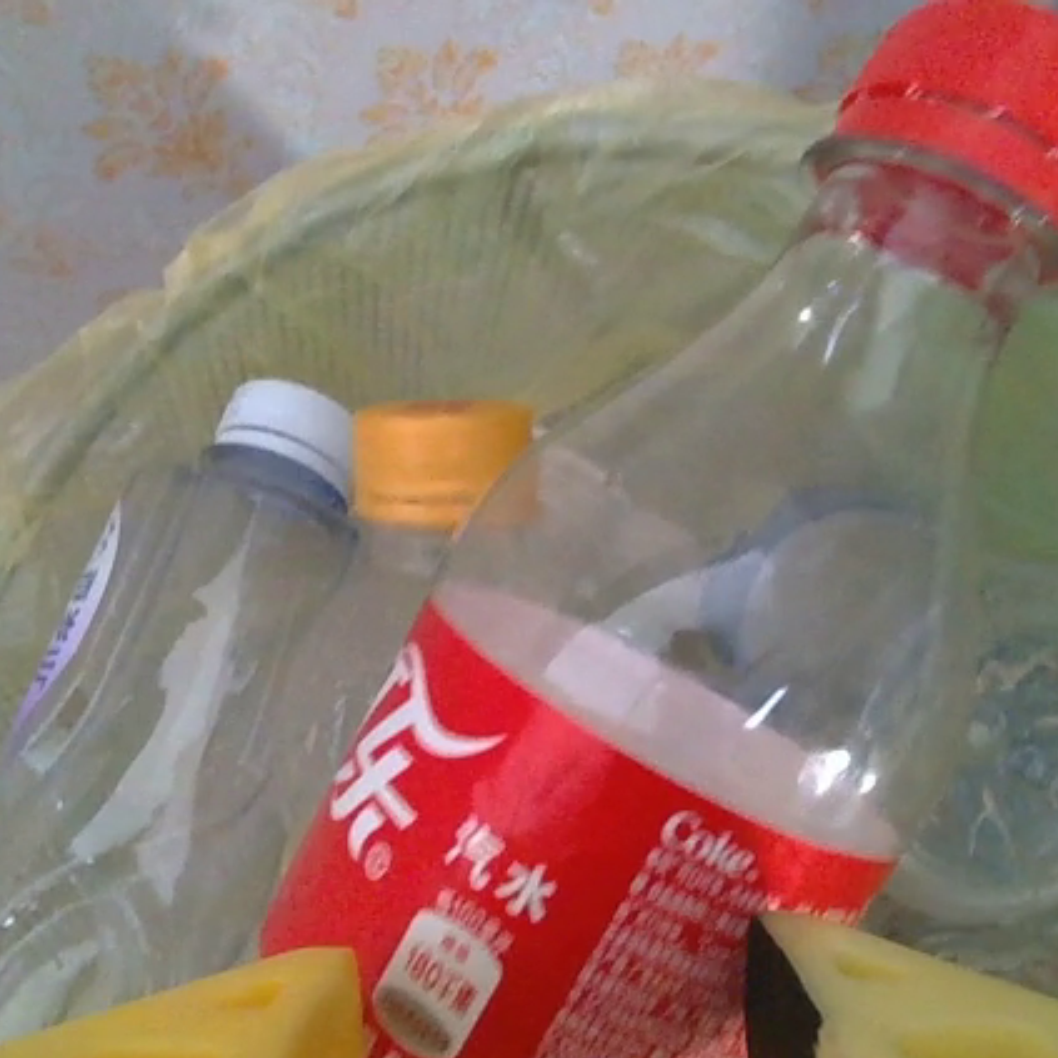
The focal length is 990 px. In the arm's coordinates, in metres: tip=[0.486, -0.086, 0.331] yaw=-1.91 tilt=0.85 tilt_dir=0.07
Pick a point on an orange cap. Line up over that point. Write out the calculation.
Orange cap: at (428, 456)
Where the gripper would land: (548, 966)
Gap right in the picture ≈ -0.032 m
Gap up in the picture ≈ 0.073 m
Picture right, in the arm's axes = (cos(yaw), sin(yaw)) = (cos(-1.91), sin(-1.91)) = (-0.333, -0.943)
Picture up, in the arm's axes = (-sin(yaw), cos(yaw)) = (0.943, -0.333)
Move = gap right × picture right + gap up × picture up = -0.032 × (-0.333, -0.943) + 0.073 × (0.943, -0.333) = (0.079, 0.006) m
New position = tip + move = (0.486, -0.086) + (0.079, 0.006) = (0.565, -0.080) m
Distance to move = √(0.079² + 0.006²) = 0.079 m
Lined up to begin with (within 0.02 m)? 0.079 ≥ 0.02, so no
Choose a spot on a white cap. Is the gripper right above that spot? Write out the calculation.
White cap: at (283, 418)
Where the gripper would land: (548, 966)
Gap right in the picture ≈ -0.078 m
Gap up in the picture ≈ 0.101 m
Picture right, in the arm's axes = (cos(yaw), sin(yaw)) = (cos(-1.91), sin(-1.91)) = (-0.333, -0.943)
Picture up, in the arm's axes = (-sin(yaw), cos(yaw)) = (0.943, -0.333)
Move = gap right × picture right + gap up × picture up = -0.078 × (-0.333, -0.943) + 0.101 × (0.943, -0.333) = (0.121, 0.040) m
New position = tip + move = (0.486, -0.086) + (0.121, 0.040) = (0.607, -0.046) m
Distance to move = √(0.121² + 0.040²) = 0.127 m
Lined up (within 0.02 m)? 0.127 ≥ 0.02, so no
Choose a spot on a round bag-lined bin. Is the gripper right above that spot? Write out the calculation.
Round bag-lined bin: at (534, 251)
Where the gripper would land: (548, 966)
Gap right in the picture ≈ -0.028 m
Gap up in the picture ≈ 0.129 m
Picture right, in the arm's axes = (cos(yaw), sin(yaw)) = (cos(-1.91), sin(-1.91)) = (-0.333, -0.943)
Picture up, in the arm's axes = (-sin(yaw), cos(yaw)) = (0.943, -0.333)
Move = gap right × picture right + gap up × picture up = -0.028 × (-0.333, -0.943) + 0.129 × (0.943, -0.333) = (0.131, -0.017) m
New position = tip + move = (0.486, -0.086) + (0.131, -0.017) = (0.617, -0.103) m
Distance to move = √(0.131² + (-0.017)²) = 0.132 m
Lined up (within 0.02 m)? 0.132 ≥ 0.02, so no
